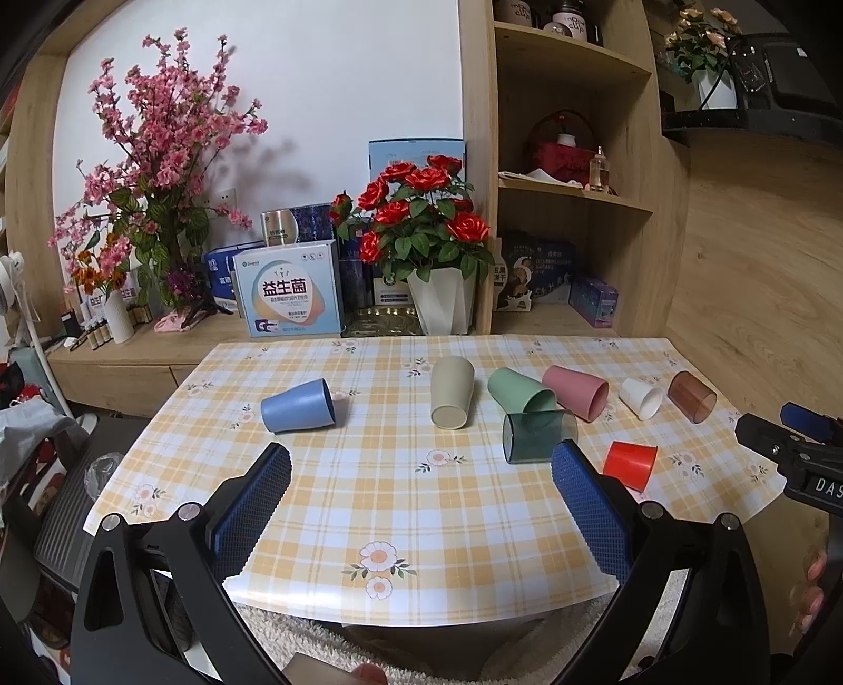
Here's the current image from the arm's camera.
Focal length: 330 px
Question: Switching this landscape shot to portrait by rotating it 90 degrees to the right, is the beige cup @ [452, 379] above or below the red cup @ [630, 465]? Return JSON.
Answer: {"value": "above"}

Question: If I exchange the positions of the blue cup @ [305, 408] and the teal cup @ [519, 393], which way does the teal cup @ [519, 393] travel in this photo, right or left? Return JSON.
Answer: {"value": "left"}

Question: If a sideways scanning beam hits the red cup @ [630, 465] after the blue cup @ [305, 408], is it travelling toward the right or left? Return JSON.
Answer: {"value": "right"}

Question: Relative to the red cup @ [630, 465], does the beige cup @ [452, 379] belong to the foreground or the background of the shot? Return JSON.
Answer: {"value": "the background"}

